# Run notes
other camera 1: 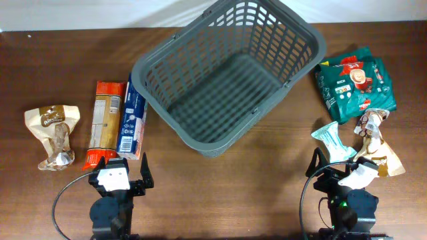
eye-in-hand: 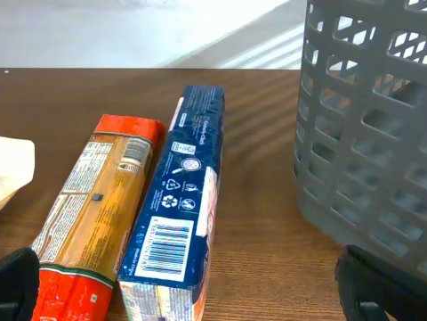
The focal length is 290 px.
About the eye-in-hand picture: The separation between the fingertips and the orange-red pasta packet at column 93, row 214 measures 7.7 inches.
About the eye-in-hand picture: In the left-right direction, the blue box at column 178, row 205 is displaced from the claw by 0.6 inches left.
